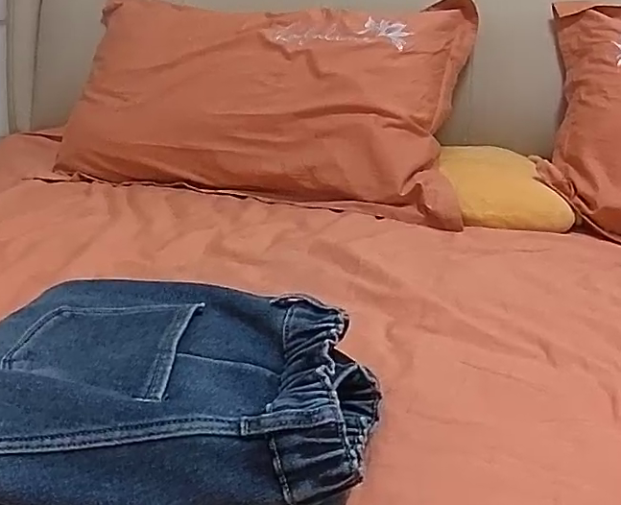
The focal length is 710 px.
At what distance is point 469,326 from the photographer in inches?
26.25

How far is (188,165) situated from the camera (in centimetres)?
107.7

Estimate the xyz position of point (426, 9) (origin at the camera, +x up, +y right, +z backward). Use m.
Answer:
(0.421, 0.202, -1.173)

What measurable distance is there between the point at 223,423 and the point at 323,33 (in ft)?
2.769

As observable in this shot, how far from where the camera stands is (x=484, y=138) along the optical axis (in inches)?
46.21

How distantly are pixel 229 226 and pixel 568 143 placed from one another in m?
0.533

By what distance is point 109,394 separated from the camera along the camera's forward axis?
1.218 feet

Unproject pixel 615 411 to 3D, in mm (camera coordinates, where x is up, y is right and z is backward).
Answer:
(-125, 259, -554)

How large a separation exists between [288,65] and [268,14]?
0.146 metres

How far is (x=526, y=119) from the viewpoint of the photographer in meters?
1.152

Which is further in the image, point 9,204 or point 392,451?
point 9,204

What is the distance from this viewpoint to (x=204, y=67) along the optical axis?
109.7 cm

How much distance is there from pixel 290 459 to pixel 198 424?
4.9 cm

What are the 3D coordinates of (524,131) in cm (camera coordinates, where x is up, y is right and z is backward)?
(20.9, 35.7, -115.3)

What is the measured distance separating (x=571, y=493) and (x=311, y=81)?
74.3cm

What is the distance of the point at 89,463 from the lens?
32.5 cm

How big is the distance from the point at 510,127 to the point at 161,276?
677 mm

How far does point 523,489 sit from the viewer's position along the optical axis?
1.471ft

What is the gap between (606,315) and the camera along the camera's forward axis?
2.388ft

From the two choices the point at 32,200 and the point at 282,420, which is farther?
the point at 32,200

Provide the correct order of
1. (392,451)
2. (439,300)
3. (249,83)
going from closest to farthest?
1. (392,451)
2. (439,300)
3. (249,83)

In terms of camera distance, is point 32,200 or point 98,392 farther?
point 32,200

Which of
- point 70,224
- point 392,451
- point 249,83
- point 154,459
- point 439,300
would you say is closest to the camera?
point 154,459
